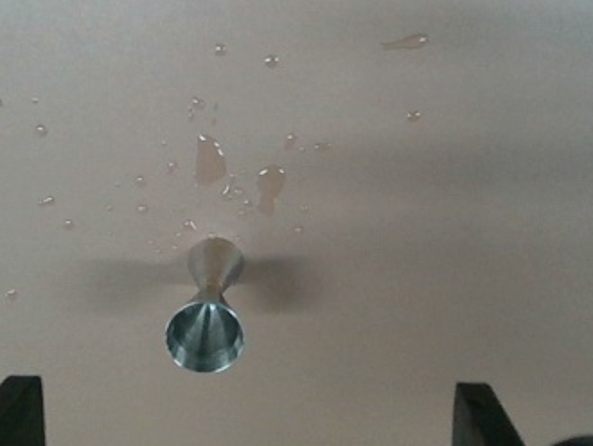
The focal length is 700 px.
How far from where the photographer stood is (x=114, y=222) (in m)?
0.521

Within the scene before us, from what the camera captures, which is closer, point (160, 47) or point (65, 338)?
point (160, 47)

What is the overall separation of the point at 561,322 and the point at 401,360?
0.434ft

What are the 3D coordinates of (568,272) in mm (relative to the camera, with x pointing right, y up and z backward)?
(215, -38, -556)

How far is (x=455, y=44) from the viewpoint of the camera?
490 mm

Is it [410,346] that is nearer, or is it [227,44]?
[227,44]

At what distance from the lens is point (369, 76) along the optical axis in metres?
0.495

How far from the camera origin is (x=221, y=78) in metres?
0.490

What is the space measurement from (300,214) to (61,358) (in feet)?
0.721

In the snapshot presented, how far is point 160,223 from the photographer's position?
52.3 cm

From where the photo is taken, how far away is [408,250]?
54.2 centimetres

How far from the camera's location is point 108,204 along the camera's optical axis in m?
0.516

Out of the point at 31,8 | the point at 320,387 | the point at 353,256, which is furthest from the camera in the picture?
the point at 320,387

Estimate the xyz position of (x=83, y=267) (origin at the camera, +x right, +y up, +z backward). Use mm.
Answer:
(-161, -32, -532)

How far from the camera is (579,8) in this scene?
486 mm

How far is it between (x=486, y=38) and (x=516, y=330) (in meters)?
0.235

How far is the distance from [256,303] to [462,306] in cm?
16.3

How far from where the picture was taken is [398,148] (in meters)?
0.514

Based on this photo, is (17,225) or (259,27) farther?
(17,225)

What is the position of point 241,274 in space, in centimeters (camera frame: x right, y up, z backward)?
(-4.2, -3.8, -54.2)

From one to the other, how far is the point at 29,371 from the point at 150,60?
26.5 centimetres

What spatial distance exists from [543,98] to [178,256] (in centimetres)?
29.7

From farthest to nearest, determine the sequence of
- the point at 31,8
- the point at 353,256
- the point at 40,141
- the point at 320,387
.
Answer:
the point at 320,387 > the point at 353,256 > the point at 40,141 > the point at 31,8
